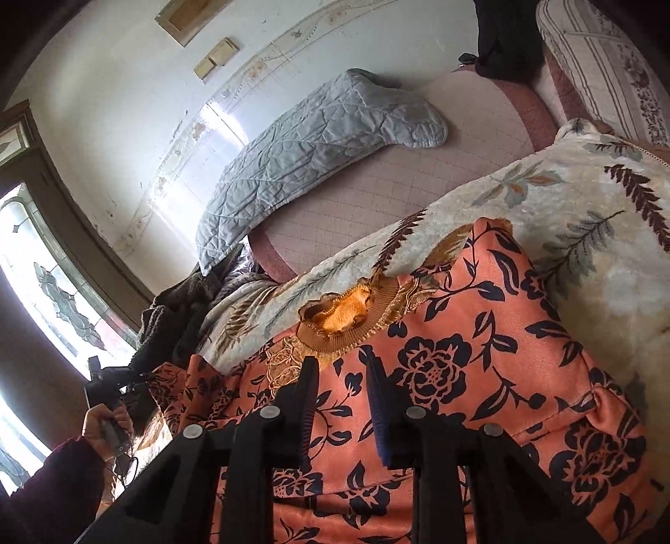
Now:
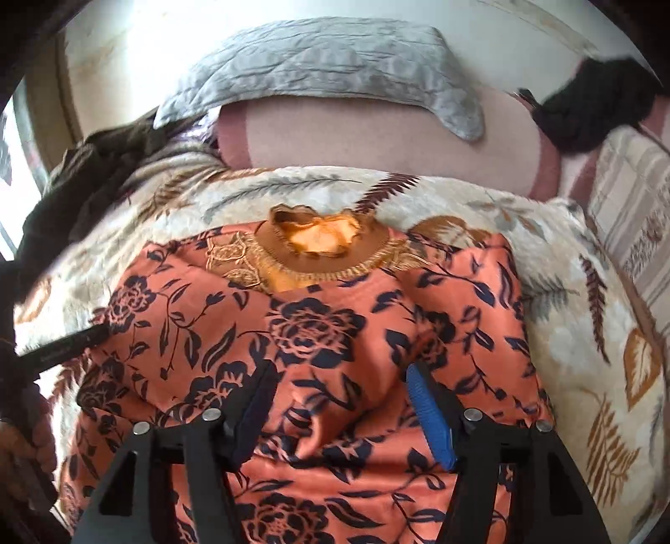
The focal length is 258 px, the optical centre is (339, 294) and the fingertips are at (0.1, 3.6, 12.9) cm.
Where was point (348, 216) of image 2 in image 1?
[359, 285]
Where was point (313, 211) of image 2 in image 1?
[335, 295]
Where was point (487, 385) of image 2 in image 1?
[518, 395]
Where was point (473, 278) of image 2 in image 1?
[474, 282]
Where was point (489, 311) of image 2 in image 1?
[501, 307]
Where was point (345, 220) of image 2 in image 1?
[358, 290]
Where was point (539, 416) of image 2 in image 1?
[597, 408]
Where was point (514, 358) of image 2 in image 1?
[543, 348]
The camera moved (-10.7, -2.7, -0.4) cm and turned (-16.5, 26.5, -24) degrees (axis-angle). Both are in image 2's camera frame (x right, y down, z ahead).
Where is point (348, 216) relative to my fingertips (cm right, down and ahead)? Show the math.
Match in image 1: (359, 285)
Lens distortion: small
Corrected for the turn = (359, 285) rotated by (16.5, -26.5, 24) degrees = (255, 188)
Shift in x = 255 − 348 = -93 px
Pixels from centre = 255 − 339 = -84 px
Depth = (focal length × move right − pixels from centre × move ahead) ÷ shift = (258 × (-10.7) − (-84) × (-0.4)) ÷ (-93) = (-2760.6 − 33.6) ÷ (-93) = -2794.2 ÷ (-93) = 30.0 cm
Right of the camera ≈ 1.1 cm
Down from the camera ≈ -9.4 cm
From the fingertips = (right, down, depth) − fingertips = (1.1, -9.4, 30.0) − (0.1, 3.6, 12.9) = (1.0, -13.0, 17.1) cm
Between the fingers? no
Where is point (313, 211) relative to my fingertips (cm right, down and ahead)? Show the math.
Match in image 1: (335, 295)
Lens distortion: small
Corrected for the turn = (335, 295) rotated by (16.5, -26.5, 24) degrees = (223, 185)
Shift in x = 223 − 313 = -90 px
Pixels from centre = 223 − 339 = -116 px
Depth = (focal length × move right − pixels from centre × move ahead) ÷ shift = (258 × (-10.7) − (-116) × (-0.4)) ÷ (-90) = (-2760.6 − 46.4) ÷ (-90) = -2807 ÷ (-90) = 31.2 cm
Right of the camera ≈ -3.4 cm
Down from the camera ≈ -10.5 cm
From the fingertips = (right, down, depth) − fingertips = (-3.4, -10.5, 31.2) − (0.1, 3.6, 12.9) = (-3.5, -14.1, 18.3) cm
Between the fingers? no
